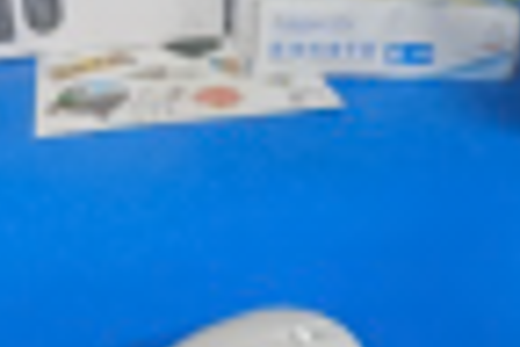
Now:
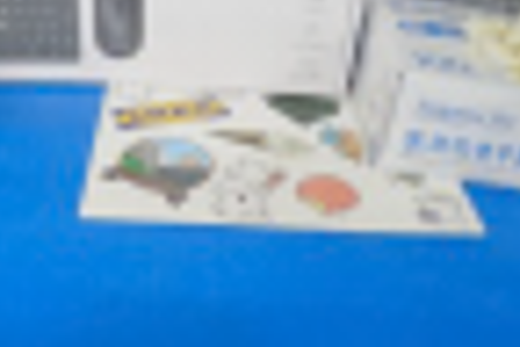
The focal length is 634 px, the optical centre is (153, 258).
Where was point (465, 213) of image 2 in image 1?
[328, 96]
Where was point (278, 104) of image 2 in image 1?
[172, 49]
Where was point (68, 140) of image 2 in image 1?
[16, 98]
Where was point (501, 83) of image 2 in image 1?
out of view
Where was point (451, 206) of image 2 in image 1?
[315, 93]
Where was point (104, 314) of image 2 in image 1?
[65, 188]
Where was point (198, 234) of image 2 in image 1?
[125, 137]
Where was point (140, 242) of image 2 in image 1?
[83, 145]
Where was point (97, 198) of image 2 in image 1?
[45, 126]
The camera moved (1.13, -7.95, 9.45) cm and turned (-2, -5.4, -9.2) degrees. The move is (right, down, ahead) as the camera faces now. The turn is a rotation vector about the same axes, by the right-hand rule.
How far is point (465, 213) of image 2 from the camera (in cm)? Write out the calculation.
Same point in image 1: (328, 96)
Lens distortion: too large to triangulate
Depth by eye ≈ 30.9 cm
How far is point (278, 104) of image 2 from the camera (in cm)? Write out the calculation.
Same point in image 1: (172, 49)
Lens distortion: too large to triangulate
Depth by eye ≈ 37.9 cm
